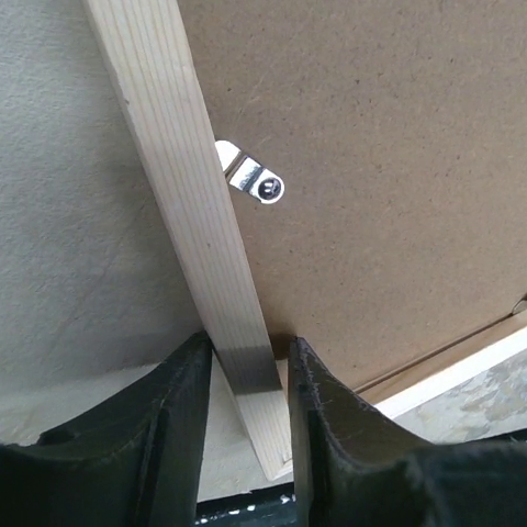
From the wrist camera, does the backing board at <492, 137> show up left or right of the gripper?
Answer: Right.
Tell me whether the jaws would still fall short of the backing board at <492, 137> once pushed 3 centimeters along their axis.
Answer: Yes.
